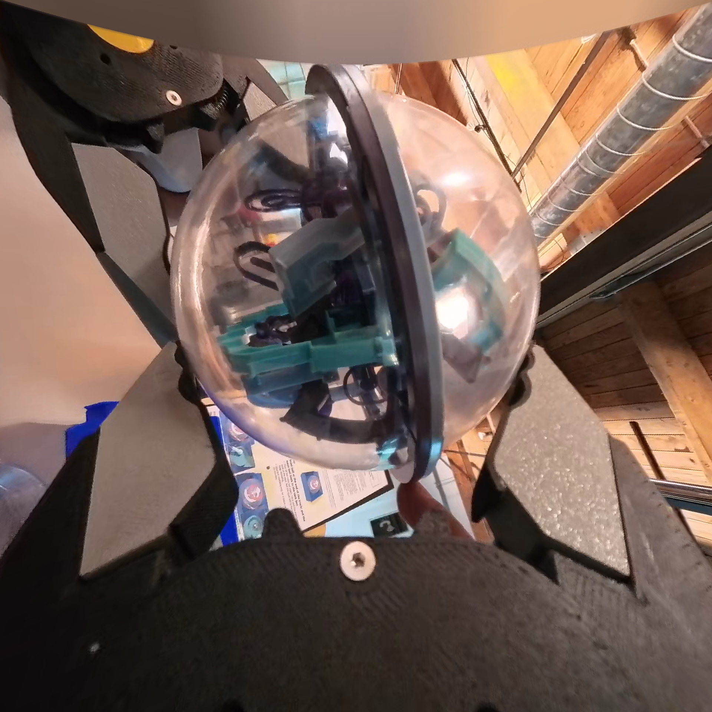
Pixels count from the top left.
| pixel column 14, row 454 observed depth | 29.4 cm |
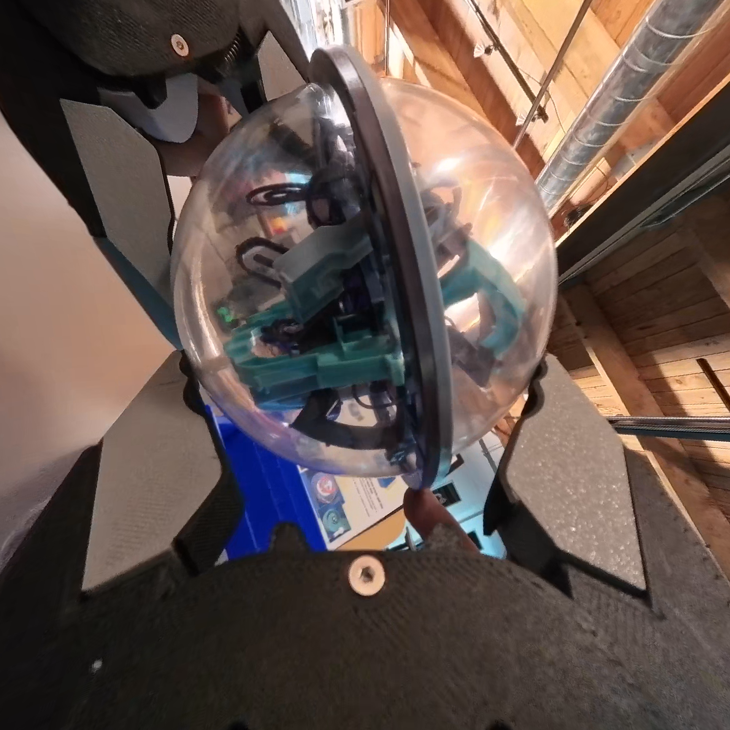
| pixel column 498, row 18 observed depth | 278.5 cm |
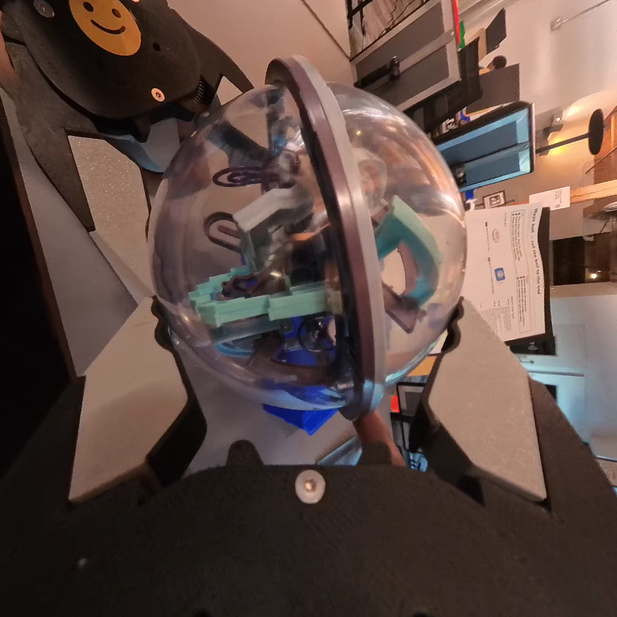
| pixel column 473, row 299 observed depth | 54.3 cm |
